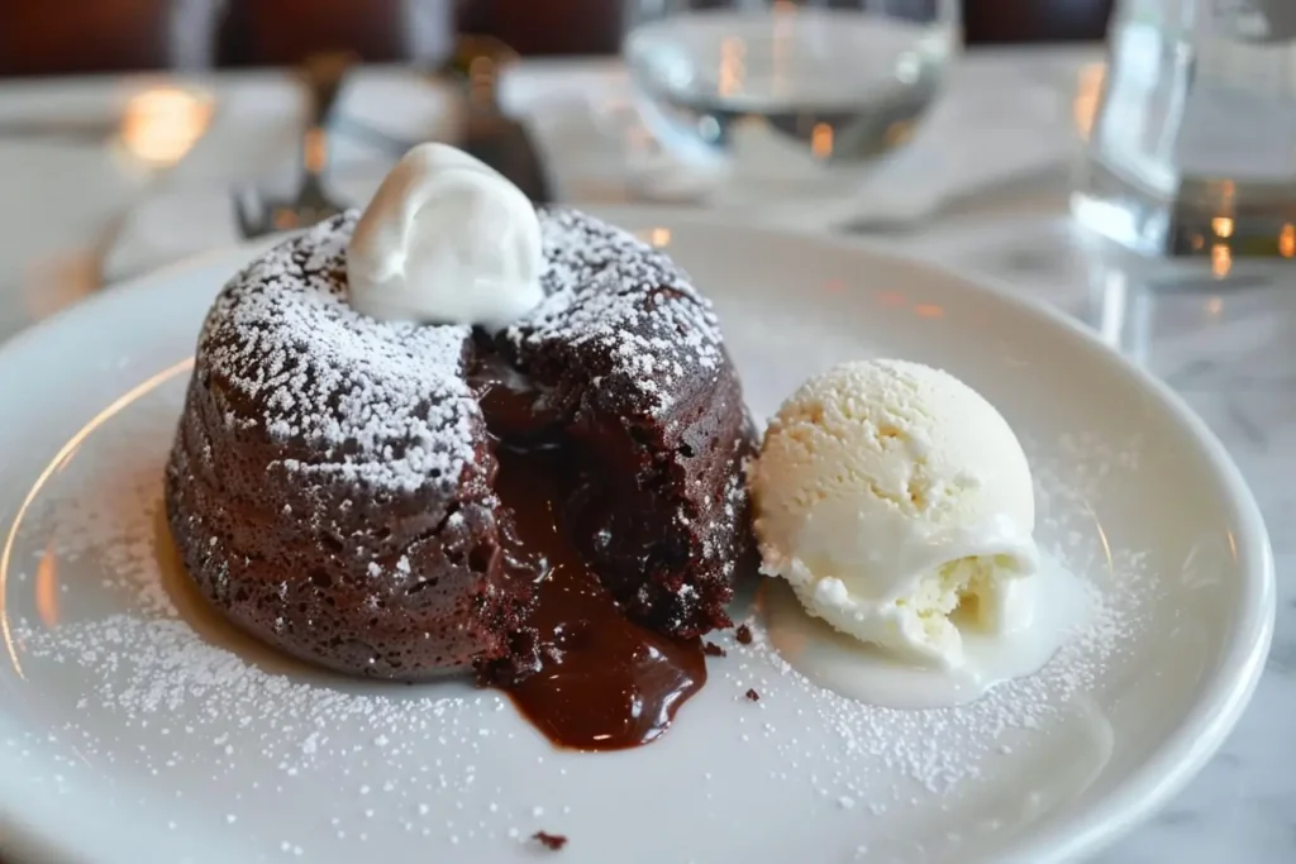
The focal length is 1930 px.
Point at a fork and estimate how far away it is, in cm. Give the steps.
Position in the image: (313, 160)
Edges: (274, 232), (343, 52)
Apparent size = √((343 − 274)² + (232 − 52)²) = 193 px
True size ≈ 4.1 cm
Depth = focal length × true size ÷ apparent size = 1930 × 4.1 ÷ 193 = 41.0 cm
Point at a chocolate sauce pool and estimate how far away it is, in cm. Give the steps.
Position in the image: (572, 598)
Edges: (489, 363), (632, 746)
Apparent size = √((632 − 489)² + (746 − 363)²) = 409 px
True size ≈ 5.9 cm
Depth = focal length × true size ÷ apparent size = 1930 × 5.9 ÷ 409 = 27.8 cm
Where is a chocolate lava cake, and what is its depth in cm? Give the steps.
Position in the image: (451, 464)
Edges: (166, 480), (747, 448)
Apparent size = √((747 − 166)² + (480 − 448)²) = 582 px
True size ≈ 8.4 cm
Depth = focal length × true size ÷ apparent size = 1930 × 8.4 ÷ 582 = 27.9 cm
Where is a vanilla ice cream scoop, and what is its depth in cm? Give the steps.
Position in the image: (897, 507)
Edges: (801, 386), (995, 630)
Apparent size = √((995 − 801)² + (630 − 386)²) = 312 px
True size ≈ 4.5 cm
Depth = focal length × true size ÷ apparent size = 1930 × 4.5 ÷ 312 = 27.8 cm
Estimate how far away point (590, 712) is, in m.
0.27
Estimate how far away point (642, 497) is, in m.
0.28
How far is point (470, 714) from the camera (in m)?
0.27
